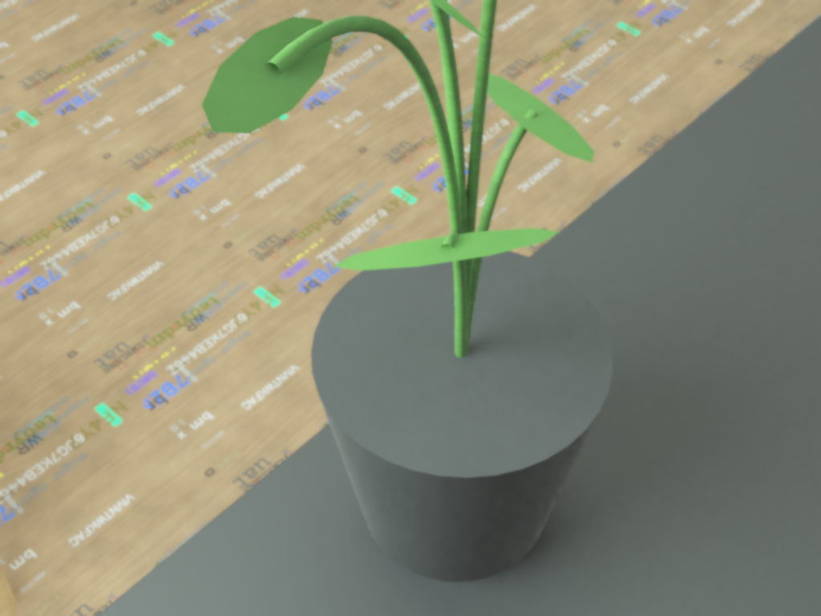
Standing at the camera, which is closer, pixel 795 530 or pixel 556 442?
pixel 556 442

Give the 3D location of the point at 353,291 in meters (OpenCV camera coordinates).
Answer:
(-0.022, -0.007, 0.524)

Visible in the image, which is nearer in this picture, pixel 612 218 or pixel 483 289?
pixel 483 289

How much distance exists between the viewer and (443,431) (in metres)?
0.479

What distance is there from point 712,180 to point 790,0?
1465 mm

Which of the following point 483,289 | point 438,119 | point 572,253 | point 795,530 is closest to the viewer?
point 438,119

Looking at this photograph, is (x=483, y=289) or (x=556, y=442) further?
(x=483, y=289)

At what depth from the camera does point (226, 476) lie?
1.469m

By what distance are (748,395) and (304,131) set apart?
4.275 ft

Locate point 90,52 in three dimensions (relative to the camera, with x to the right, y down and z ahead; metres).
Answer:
(-0.480, -0.382, 1.971)

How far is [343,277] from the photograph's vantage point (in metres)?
1.668

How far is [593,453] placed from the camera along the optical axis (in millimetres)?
598

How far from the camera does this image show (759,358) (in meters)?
0.634

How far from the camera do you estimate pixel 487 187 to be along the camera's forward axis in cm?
177.7

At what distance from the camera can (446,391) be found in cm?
49.1

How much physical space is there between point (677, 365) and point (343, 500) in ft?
0.575

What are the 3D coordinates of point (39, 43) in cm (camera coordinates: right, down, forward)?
(-55.9, -39.8, 198.5)

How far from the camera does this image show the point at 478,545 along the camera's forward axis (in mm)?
521

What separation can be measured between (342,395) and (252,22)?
5.298 ft

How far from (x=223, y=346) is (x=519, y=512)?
1121mm

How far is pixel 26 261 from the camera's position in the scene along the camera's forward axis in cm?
168.8

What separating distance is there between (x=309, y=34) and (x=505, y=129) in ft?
5.156

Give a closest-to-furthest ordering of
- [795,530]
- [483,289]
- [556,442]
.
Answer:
[556,442] < [483,289] < [795,530]
